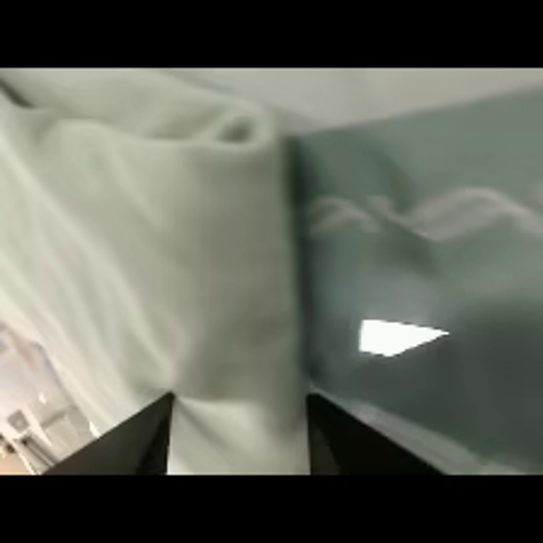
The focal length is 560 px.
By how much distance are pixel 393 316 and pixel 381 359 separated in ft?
0.050

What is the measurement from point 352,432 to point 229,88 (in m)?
0.097

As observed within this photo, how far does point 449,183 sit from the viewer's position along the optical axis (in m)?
0.104

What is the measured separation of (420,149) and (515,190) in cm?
1.9

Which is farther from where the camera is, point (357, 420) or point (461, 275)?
point (357, 420)

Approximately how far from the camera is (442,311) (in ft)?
0.394

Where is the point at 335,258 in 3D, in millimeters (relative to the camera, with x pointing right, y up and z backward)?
(24, 11, -136)

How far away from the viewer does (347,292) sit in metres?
0.138

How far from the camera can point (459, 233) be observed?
0.107 metres

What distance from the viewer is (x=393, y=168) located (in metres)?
0.111

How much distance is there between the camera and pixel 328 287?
14.2cm

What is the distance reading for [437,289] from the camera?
11.8 centimetres

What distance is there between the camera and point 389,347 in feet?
0.452

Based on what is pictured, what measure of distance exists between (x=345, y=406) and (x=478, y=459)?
4.1 cm

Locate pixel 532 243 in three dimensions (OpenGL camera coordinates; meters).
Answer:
(0.052, 0.010, -0.098)

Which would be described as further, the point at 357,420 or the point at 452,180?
the point at 357,420

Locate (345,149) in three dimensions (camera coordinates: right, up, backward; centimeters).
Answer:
(2.3, 3.2, -11.7)

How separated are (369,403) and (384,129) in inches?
3.03

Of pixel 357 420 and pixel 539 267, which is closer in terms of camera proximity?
pixel 539 267

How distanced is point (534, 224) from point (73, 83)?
146mm

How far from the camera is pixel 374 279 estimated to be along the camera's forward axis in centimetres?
13.0
